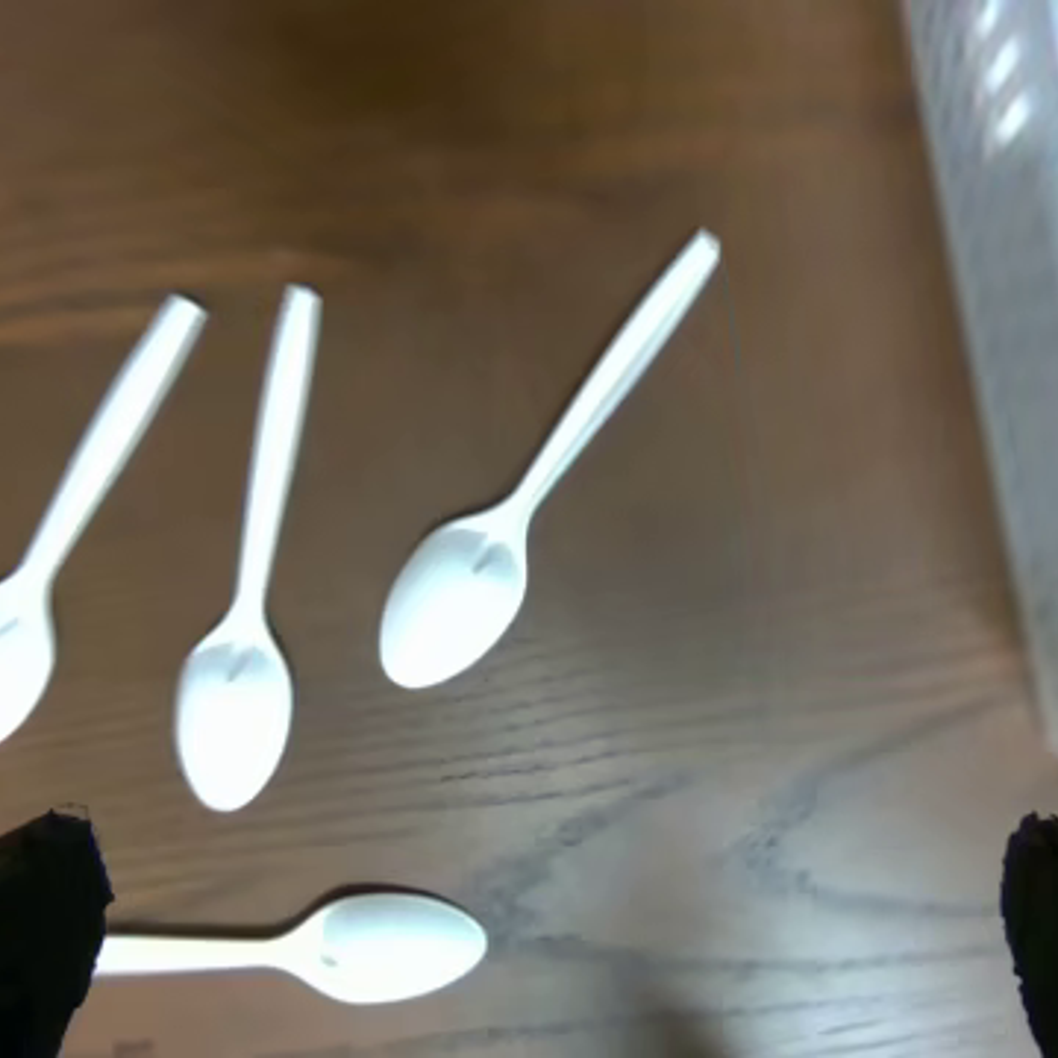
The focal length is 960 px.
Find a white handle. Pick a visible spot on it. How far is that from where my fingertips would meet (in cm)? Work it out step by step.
Where the fingertips would meet: at (533, 868), depth ≈ 9.5 cm
White handle: at (160, 354), depth ≈ 29.7 cm
Ahead = object depth − fingertip depth = 29.7 − 9.5 = 20.2 cm
Right of the fingertips ≈ -11.9 cm
Down from the fingertips ≈ -8.9 cm
Total distance = √(ahead² + right² + down²) = √(20.2² + (-11.9)² + (-8.9)²) = 25.1 cm
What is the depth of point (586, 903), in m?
0.314
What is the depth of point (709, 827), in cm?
31.2
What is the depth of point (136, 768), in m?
0.310
